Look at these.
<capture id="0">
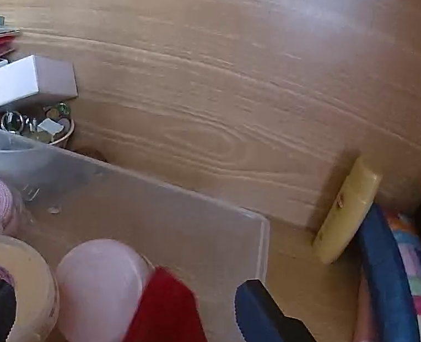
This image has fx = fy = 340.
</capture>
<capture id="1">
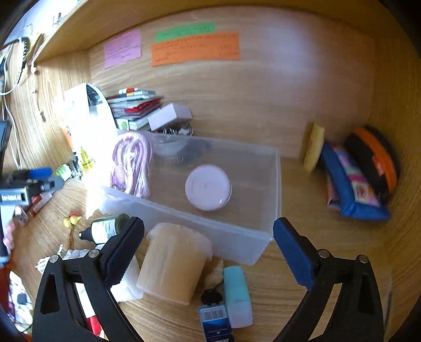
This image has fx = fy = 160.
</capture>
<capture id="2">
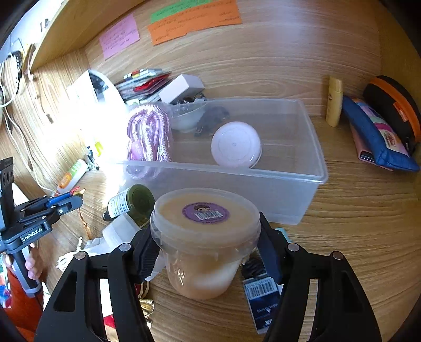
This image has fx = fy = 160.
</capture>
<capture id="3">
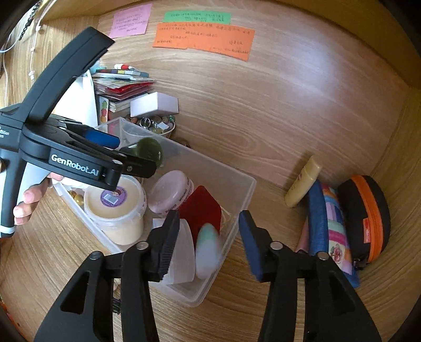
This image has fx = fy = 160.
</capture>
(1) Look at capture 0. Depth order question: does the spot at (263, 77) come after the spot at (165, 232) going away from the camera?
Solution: yes
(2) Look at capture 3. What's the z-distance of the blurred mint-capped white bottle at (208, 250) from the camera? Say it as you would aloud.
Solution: twelve centimetres
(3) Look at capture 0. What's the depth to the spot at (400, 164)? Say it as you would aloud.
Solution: thirty-one centimetres
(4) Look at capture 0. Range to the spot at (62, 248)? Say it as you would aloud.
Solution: twenty-three centimetres
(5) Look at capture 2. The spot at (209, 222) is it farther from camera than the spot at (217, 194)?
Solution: no
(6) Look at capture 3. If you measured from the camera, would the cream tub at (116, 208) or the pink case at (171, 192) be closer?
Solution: the cream tub
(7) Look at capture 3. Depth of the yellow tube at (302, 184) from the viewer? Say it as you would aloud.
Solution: twenty-four centimetres
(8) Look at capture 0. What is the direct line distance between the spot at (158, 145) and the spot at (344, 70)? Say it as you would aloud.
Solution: nineteen centimetres
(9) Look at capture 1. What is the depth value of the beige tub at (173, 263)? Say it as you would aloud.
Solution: twelve centimetres
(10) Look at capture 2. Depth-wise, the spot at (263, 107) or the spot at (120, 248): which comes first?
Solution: the spot at (120, 248)
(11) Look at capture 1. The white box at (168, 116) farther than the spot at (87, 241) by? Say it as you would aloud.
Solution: twelve centimetres
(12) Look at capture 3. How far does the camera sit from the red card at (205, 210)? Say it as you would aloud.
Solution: eighteen centimetres
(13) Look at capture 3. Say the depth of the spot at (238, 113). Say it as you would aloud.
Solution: twenty-eight centimetres
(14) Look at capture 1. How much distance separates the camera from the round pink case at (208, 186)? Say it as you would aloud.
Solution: twenty-one centimetres
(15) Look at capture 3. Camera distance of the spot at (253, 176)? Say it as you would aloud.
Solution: thirty-three centimetres
